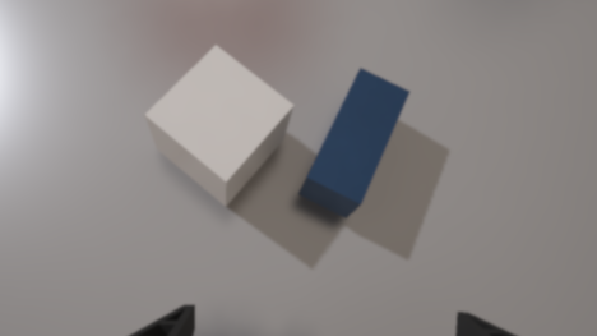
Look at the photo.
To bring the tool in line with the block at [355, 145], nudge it right.
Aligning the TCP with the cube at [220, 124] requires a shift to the left.
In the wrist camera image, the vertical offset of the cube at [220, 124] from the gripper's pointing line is 2.8 cm up.
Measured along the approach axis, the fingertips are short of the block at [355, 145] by 13.3 cm.
